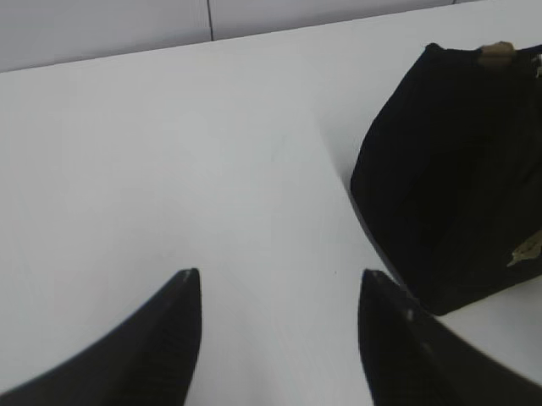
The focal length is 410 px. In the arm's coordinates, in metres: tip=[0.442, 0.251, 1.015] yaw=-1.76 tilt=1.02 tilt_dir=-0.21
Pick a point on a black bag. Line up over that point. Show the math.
Black bag: at (457, 169)
Spot straight below the gripper: below the picture
Offset right in the picture ≈ 0.111 m
Offset up in the picture ≈ 0.119 m
Picture right, in the arm's axes = (cos(yaw), sin(yaw)) = (cos(-1.76), sin(-1.76)) = (-0.188, -0.982)
Picture up, in the arm's axes = (-sin(yaw), cos(yaw)) = (0.982, -0.188)
Move = offset right × picture right + offset up × picture up = 0.111 × (-0.188, -0.982) + 0.119 × (0.982, -0.188) = (0.096, -0.131) m
Target = tip + move = (0.442, 0.251) + (0.096, -0.131) = (0.538, 0.120) m
Length of the move = √(0.096² + (-0.131)²) = 0.162 m
Lined up already (within 0.02 m)? 0.162 ≥ 0.02, so no
